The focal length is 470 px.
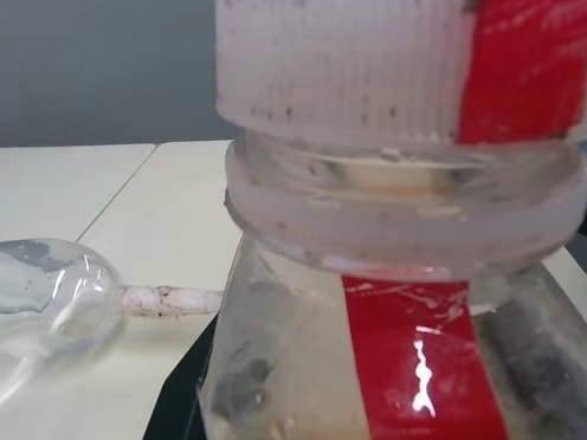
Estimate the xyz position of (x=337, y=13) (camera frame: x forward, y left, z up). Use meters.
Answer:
(0.074, -0.007, 0.033)

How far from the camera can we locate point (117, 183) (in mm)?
478

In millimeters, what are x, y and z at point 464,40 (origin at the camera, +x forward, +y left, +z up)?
(70, -26, 28)

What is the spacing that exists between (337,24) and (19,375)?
264 millimetres

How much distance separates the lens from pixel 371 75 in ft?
0.249

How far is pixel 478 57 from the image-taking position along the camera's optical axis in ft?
0.228

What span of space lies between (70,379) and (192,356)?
214mm

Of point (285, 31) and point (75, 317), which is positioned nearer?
point (285, 31)

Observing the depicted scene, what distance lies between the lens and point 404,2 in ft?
0.234

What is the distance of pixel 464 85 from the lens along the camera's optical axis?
7.4 centimetres

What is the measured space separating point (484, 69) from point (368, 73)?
0.018 meters

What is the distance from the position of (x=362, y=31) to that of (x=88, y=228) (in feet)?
1.231

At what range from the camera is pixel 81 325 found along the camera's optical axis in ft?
0.802

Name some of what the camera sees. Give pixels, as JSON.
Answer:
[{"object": "capped bottle", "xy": [417, 347]}, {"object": "wine glass", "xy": [32, 299]}, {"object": "table", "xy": [169, 193]}]

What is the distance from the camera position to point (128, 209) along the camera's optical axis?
426 mm

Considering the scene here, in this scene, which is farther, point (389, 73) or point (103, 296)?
point (103, 296)

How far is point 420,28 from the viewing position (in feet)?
0.236

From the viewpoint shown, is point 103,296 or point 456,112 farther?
point 103,296
